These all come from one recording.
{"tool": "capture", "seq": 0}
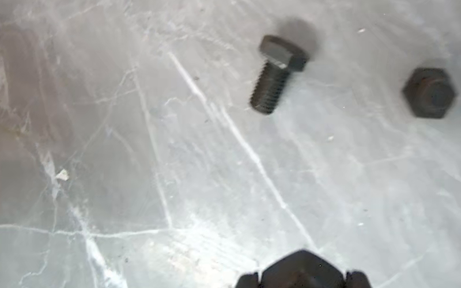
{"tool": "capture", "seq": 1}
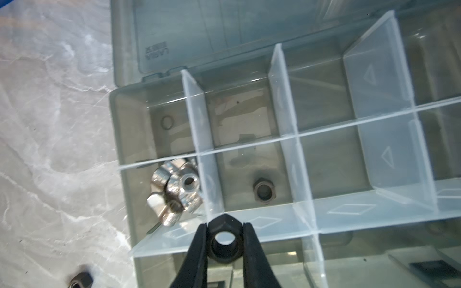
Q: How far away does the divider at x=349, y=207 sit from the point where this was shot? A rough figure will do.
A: 132 mm
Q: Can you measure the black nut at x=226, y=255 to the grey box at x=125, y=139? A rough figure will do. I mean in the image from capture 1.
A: 125 mm
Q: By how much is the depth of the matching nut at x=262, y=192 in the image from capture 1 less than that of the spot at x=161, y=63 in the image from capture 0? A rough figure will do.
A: 51 mm
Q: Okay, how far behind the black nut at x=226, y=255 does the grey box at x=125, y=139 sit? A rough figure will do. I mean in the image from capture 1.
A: 60 mm
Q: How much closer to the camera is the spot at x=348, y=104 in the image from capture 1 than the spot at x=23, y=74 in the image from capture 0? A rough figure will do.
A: 93 mm
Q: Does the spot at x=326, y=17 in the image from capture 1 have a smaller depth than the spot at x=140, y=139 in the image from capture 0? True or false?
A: true
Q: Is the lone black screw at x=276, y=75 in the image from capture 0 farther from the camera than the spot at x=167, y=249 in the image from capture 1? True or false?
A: true
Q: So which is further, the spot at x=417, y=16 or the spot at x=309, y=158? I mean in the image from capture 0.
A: the spot at x=309, y=158
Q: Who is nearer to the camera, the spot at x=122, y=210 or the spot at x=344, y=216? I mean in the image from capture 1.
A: the spot at x=344, y=216
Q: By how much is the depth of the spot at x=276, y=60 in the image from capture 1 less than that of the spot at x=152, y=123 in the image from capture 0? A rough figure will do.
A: 98 mm
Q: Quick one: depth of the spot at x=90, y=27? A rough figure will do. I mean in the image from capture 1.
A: 204 mm
